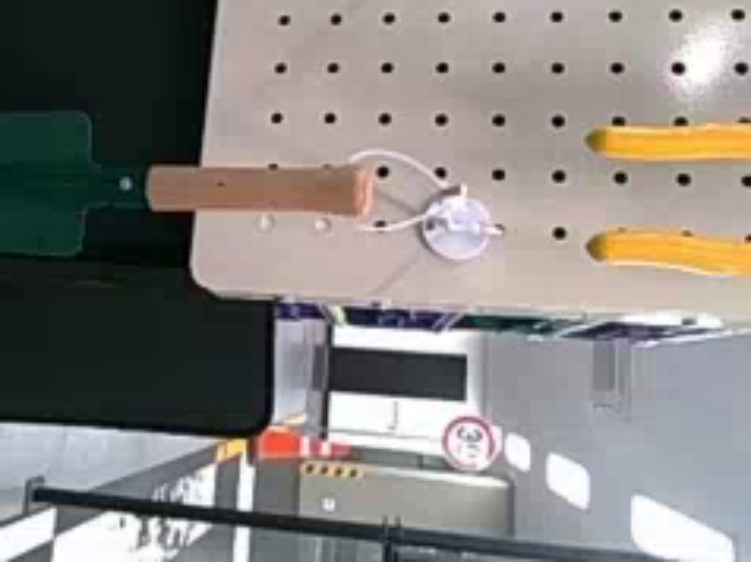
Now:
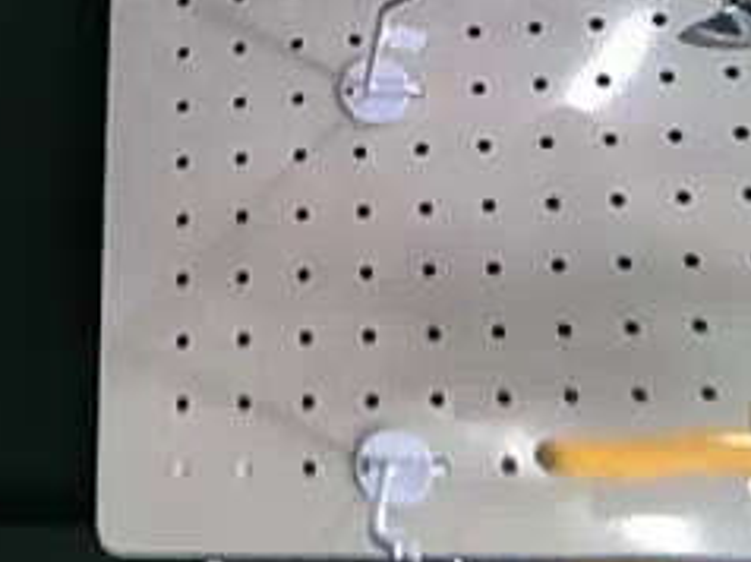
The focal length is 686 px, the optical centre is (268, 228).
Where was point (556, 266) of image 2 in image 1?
[616, 69]
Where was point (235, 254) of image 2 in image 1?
[328, 49]
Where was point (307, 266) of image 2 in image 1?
[391, 61]
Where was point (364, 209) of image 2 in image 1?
[444, 17]
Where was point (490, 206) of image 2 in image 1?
[558, 17]
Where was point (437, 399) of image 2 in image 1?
[498, 174]
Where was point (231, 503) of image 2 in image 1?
[309, 252]
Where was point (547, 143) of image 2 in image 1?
out of view
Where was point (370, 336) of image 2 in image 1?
[443, 120]
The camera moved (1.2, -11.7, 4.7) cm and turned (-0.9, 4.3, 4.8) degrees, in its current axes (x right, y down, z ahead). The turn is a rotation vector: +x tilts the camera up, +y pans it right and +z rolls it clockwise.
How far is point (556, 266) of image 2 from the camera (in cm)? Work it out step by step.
In image 1: (616, 69)
Lens distortion: small
Without the rotation = (616, 69) rotated by (0.9, -4.3, -4.8) degrees = (541, 37)
Parallax in y = 37 - 266 = -229 px
Pixels from centre = 37 - 228 = -191 px
Depth = (focal length × move down - pixels from centre × move ahead) / parallax = (686 × (-11.7) - (-191) × 4.7) / (-229) = (-8026.2 - (-897.7)) / (-229) = -7128.5 / (-229) = 31.1 cm
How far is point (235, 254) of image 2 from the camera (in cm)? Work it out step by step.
In image 1: (328, 49)
Lens distortion: small
Without the rotation = (328, 49) rotated by (0.9, -4.3, -4.8) degrees = (261, 36)
Parallax in y = 36 - 254 = -218 px
Pixels from centre = 36 - 228 = -192 px
Depth = (focal length × move down - pixels from centre × move ahead) / parallax = (686 × (-11.7) - (-192) × 4.7) / (-218) = (-8026.2 - (-902.4)) / (-218) = -7123.8 / (-218) = 32.7 cm
